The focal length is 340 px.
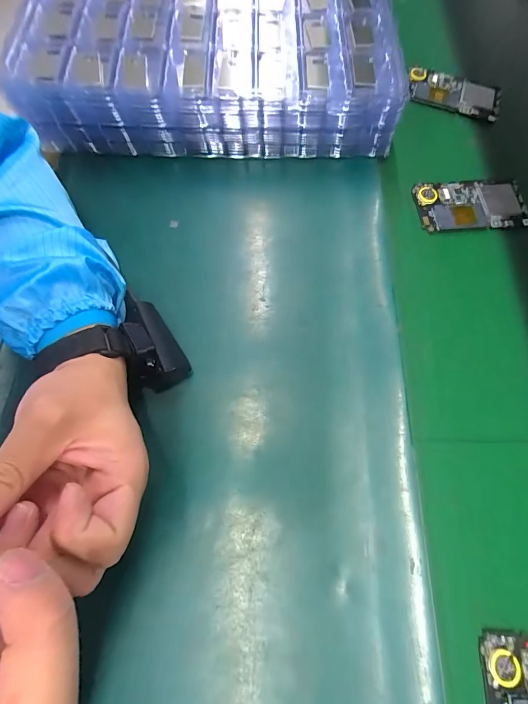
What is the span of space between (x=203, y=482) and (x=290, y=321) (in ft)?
0.51

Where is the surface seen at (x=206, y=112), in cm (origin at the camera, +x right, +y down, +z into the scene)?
(-5.6, -23.3, 32.1)

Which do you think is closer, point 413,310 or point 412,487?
point 412,487

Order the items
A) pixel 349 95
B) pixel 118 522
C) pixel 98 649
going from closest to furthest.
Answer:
1. pixel 118 522
2. pixel 98 649
3. pixel 349 95

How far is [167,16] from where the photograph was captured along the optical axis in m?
0.35

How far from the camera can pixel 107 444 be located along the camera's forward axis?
0.650 feet

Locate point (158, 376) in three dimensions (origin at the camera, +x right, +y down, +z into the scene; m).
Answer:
(-0.086, 0.019, 0.282)

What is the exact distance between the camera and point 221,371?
30.1cm

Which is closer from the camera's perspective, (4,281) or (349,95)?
(4,281)

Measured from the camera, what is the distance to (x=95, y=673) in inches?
9.48

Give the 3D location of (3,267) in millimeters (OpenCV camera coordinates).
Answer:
(-194, -64, 258)

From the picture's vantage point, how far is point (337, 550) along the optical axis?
0.866 ft

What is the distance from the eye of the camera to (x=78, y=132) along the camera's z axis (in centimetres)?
34.9

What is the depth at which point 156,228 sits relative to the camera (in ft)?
1.15

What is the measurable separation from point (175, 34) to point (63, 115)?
0.14 meters

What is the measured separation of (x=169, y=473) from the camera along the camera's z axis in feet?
0.93

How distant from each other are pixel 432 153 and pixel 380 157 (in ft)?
0.37

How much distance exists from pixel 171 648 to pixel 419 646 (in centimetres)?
17.1

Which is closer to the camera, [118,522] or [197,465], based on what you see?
[118,522]

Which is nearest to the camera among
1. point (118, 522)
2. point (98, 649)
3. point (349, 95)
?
point (118, 522)

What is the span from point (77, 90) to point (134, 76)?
0.05 metres

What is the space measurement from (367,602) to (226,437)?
0.515 feet

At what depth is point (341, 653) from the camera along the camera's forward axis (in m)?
0.24
